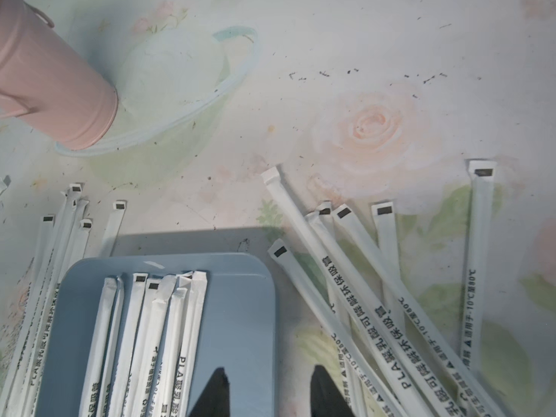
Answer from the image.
### What is the depth gap between the gripper fingertips and the pink cup @ (18, 68), along the approach direction only? Use cm.
Around 19.6 centimeters.

### Camera view: the pink cup @ (18, 68) left or right of the gripper?
Left.

### The pink cup @ (18, 68): how far above or below the gripper axis, as the wrist camera sees it? Use cm.
Up 10.7 centimeters.

